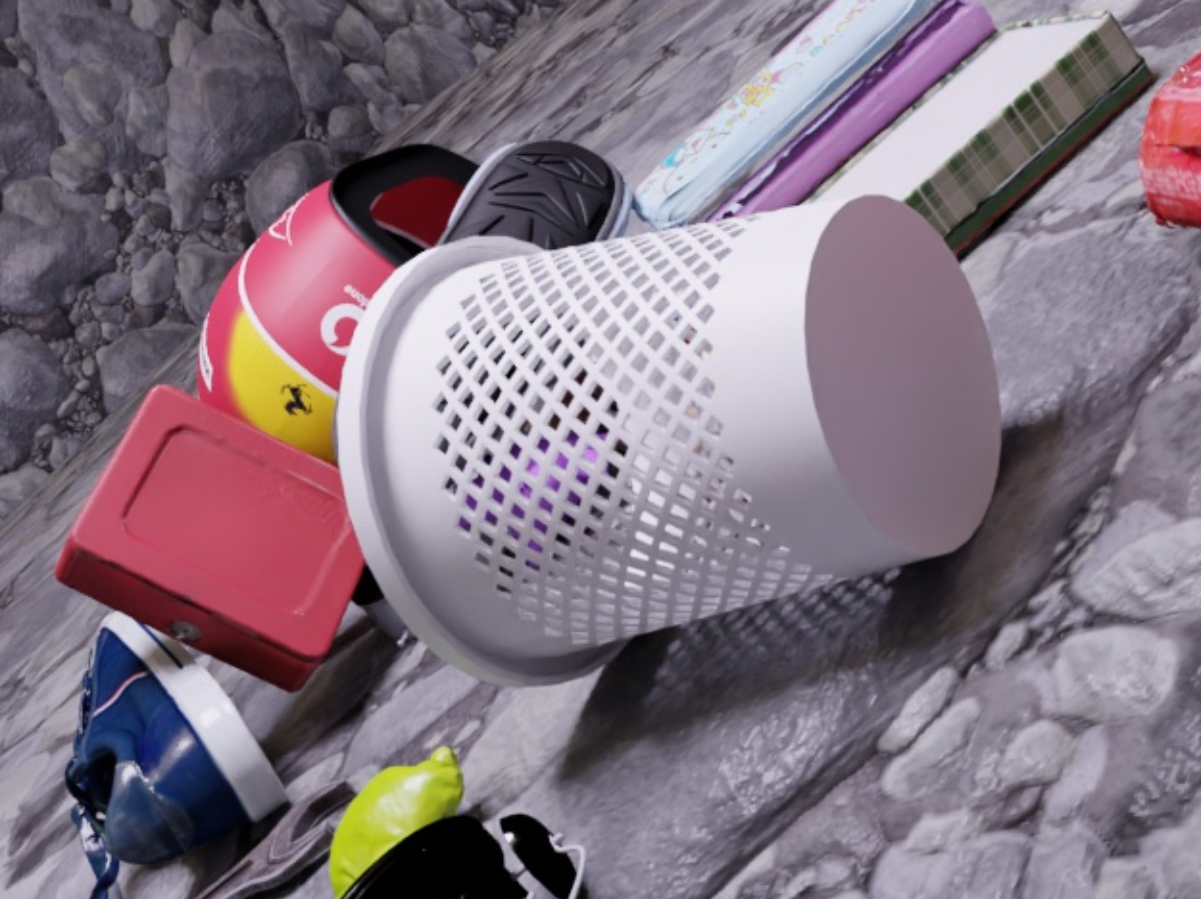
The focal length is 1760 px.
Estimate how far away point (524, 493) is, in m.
0.936
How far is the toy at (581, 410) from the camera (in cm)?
102.7
